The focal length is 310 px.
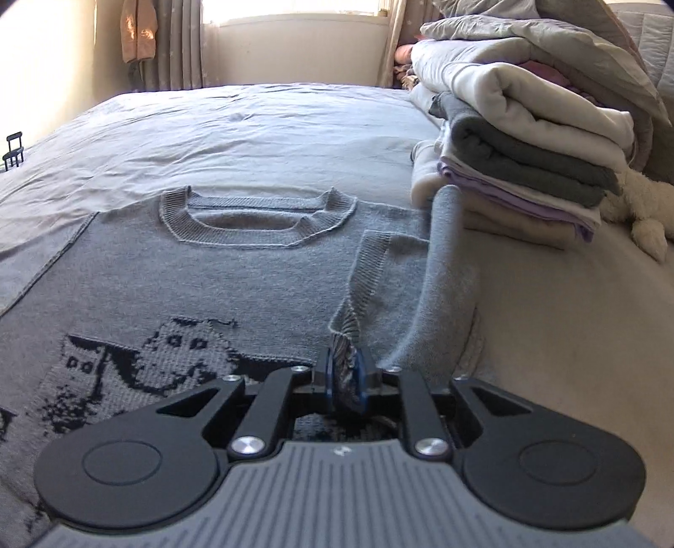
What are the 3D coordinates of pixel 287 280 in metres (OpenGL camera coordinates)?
(-0.035, 0.000, -0.205)

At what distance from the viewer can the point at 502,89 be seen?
187 mm

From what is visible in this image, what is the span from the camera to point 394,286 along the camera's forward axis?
20.4 cm

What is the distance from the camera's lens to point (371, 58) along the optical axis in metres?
1.766

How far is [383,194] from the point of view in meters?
0.316

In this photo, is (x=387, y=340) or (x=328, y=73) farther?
(x=328, y=73)

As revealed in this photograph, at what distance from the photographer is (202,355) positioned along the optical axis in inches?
6.03

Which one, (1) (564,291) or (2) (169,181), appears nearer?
(1) (564,291)

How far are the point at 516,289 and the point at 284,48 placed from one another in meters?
2.310

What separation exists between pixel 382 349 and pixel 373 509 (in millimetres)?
123

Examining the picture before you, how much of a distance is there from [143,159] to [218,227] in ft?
0.942

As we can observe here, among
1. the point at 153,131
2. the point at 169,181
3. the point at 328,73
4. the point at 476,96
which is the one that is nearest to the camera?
the point at 476,96

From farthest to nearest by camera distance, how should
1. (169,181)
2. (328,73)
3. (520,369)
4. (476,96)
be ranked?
(328,73), (169,181), (476,96), (520,369)

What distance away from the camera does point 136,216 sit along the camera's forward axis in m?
0.253

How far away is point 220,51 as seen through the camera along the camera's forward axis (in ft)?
5.657

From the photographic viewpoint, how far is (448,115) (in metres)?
0.262

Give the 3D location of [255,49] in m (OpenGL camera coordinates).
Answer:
(-0.610, 1.662, -1.735)

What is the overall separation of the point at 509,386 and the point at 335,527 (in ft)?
0.493

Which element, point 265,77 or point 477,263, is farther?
point 265,77

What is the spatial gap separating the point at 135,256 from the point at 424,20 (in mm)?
2244

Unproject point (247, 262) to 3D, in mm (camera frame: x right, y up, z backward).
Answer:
(-66, 13, -216)

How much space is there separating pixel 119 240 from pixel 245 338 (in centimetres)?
17.3

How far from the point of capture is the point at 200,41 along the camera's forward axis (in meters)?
1.560
